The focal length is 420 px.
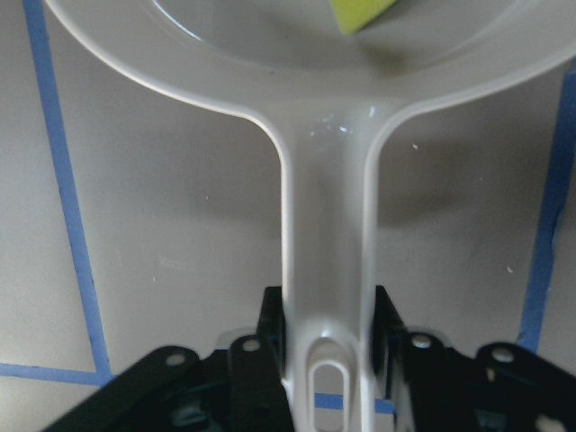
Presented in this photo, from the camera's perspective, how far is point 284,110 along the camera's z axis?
0.493 feet

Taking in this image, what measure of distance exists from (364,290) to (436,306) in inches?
3.32

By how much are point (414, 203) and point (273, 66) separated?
90 millimetres

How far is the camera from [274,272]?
22.0 cm

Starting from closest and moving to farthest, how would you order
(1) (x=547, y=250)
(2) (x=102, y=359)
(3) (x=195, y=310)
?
(1) (x=547, y=250) < (3) (x=195, y=310) < (2) (x=102, y=359)

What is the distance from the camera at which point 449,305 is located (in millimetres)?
212

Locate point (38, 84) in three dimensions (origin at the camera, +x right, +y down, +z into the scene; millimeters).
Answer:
(-126, -64, 206)

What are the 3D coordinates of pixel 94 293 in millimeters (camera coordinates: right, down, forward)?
(-114, 45, 240)

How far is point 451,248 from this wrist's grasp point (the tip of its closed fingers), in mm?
80

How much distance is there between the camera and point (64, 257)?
23.5cm

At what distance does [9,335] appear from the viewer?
25.9cm

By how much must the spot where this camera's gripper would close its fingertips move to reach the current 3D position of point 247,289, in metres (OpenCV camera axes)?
(-0.037, 0.002, 0.066)

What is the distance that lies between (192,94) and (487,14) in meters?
0.120

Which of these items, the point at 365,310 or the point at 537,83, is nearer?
the point at 365,310

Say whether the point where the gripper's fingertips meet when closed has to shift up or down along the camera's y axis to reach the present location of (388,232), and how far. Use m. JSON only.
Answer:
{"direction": "up", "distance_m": 0.030}

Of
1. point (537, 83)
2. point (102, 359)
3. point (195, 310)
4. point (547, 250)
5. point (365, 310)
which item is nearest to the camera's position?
point (365, 310)

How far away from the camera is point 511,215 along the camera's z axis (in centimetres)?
19.4

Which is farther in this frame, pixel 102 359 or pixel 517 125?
pixel 102 359

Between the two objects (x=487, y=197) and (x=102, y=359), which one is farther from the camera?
(x=102, y=359)

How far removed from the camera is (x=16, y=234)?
0.235 meters

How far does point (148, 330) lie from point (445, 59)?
0.208m

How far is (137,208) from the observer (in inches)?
8.63

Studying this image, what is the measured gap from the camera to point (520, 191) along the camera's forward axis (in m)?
0.190

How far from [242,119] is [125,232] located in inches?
3.53

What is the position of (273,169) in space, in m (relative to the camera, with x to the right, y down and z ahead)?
(-0.011, -0.021, 0.203)

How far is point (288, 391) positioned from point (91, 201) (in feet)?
0.482

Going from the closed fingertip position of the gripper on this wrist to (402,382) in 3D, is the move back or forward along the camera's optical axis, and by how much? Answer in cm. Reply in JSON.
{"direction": "back", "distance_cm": 6.0}
